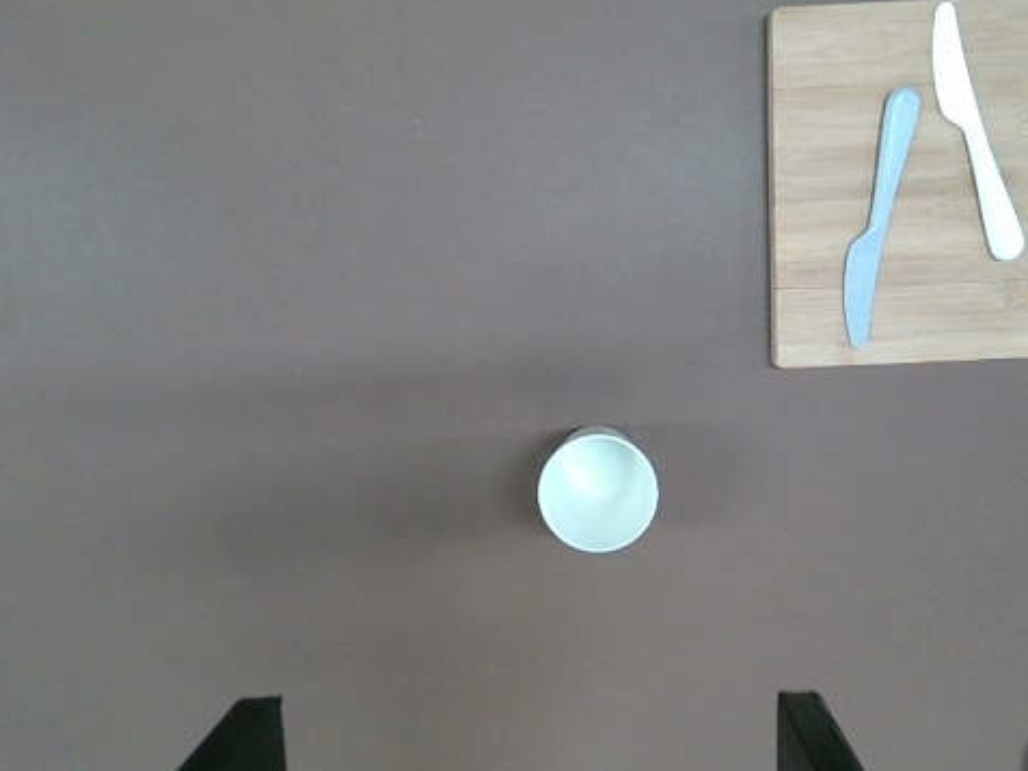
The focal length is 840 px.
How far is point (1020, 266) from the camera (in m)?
0.58
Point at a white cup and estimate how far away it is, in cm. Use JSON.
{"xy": [597, 487], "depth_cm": 59.4}
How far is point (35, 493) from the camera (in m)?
0.62
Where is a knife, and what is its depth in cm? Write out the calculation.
Pixel: (957, 102)
Opposite edges: (935, 16), (1008, 260)
Size in the image = √((1008 − 935)² + (260 − 16)²) = 255 px
True size ≈ 17.2 cm
Distance from the camera = focal length × true size ÷ size in the image = 840 × 17.2 ÷ 255 = 56.7 cm
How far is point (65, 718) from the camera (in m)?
0.65
